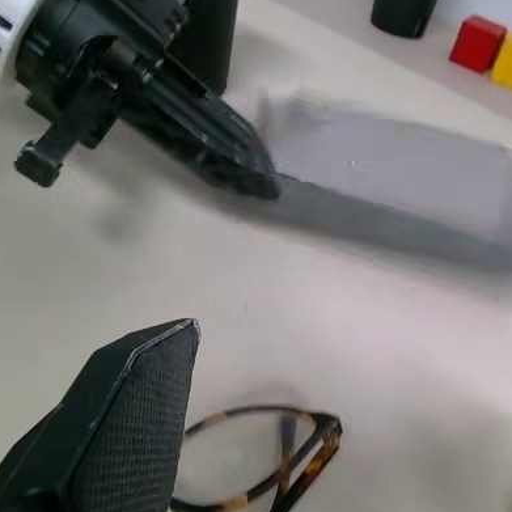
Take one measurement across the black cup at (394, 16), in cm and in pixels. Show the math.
Actual span ≈ 5.9 cm
Endpoints: (372, 16), (430, 16)
Apparent span = 430 - 372 = 58 px
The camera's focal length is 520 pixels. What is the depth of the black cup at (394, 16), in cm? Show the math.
Distance from the camera = focal length * actual span / apparent span = 520 * 5.9 / 58 = 52.9 cm
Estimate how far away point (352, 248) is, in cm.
26.7
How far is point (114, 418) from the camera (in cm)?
6.5
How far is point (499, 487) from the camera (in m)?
0.189
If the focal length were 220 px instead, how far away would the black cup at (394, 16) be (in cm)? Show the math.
Distance from the camera = focal length * actual span / apparent span = 220 * 5.9 / 58 = 22.4 cm
